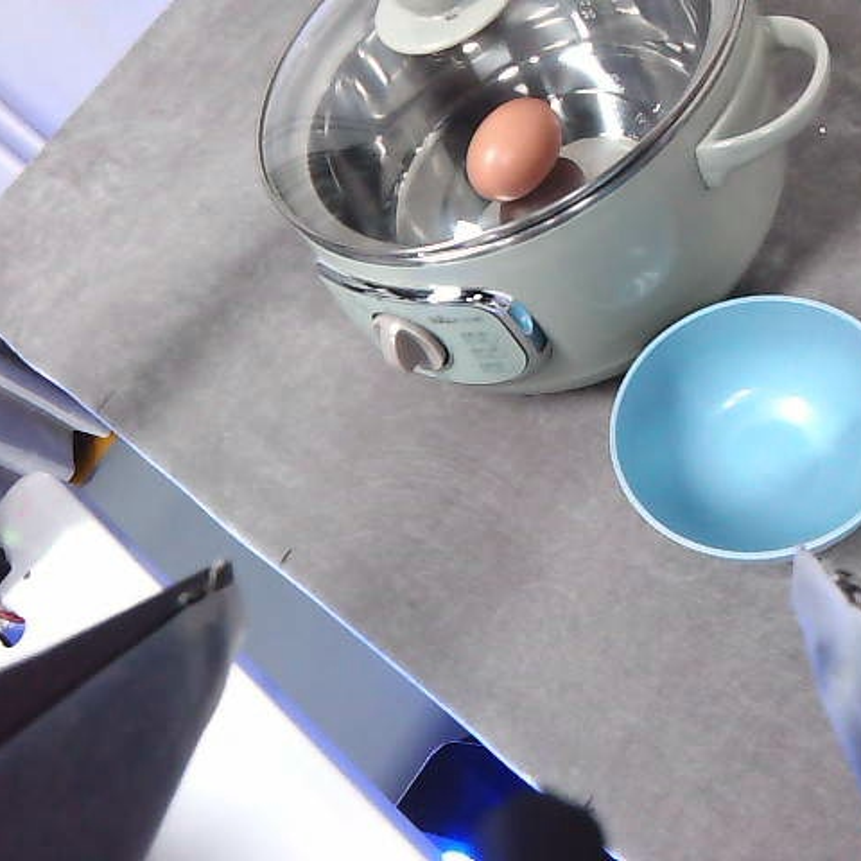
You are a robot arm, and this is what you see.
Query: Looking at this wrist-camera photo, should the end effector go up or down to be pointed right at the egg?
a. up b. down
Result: a. up
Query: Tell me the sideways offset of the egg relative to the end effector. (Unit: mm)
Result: 4 mm left.
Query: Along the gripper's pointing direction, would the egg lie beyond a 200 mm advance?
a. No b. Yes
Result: b. Yes
